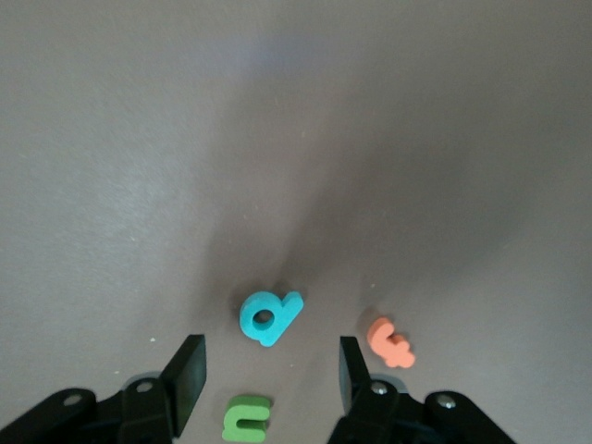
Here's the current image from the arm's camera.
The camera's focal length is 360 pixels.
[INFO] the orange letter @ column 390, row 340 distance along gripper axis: 3.0 cm
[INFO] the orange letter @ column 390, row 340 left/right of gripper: Right
